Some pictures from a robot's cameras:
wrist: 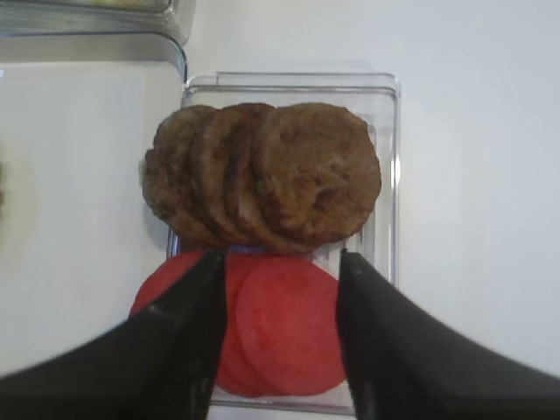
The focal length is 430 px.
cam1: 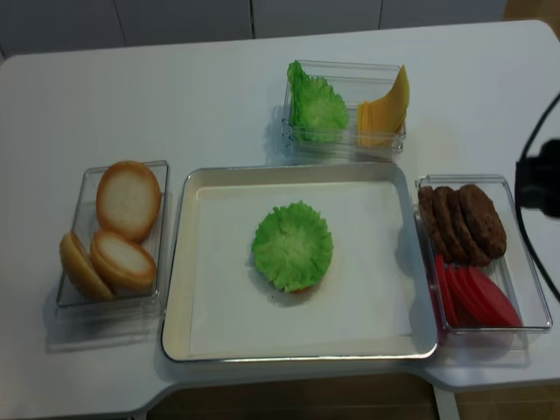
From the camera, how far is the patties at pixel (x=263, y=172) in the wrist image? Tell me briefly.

23 centimetres or so.

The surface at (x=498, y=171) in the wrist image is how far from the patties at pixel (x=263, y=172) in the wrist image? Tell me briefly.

About 17 centimetres.

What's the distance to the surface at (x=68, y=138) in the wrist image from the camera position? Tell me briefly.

32 centimetres or so.

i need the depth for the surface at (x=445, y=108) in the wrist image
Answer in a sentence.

The camera is 30 centimetres from the surface at (x=445, y=108) in the wrist image.

